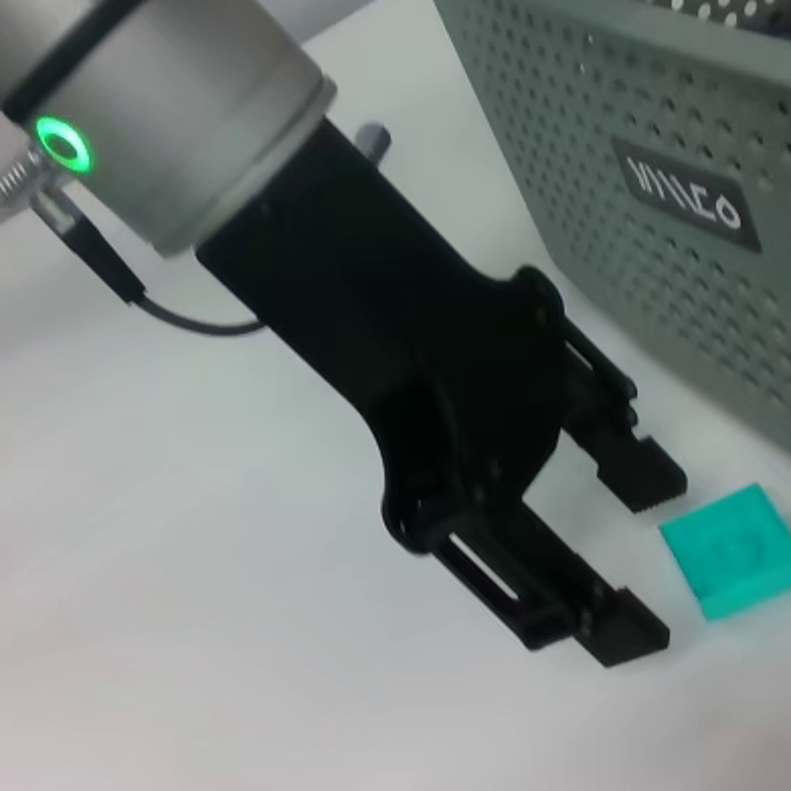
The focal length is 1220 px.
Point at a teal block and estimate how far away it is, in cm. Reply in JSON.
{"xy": [733, 549], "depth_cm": 33.4}
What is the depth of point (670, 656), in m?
0.329
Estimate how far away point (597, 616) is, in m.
0.299
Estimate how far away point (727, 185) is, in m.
0.289
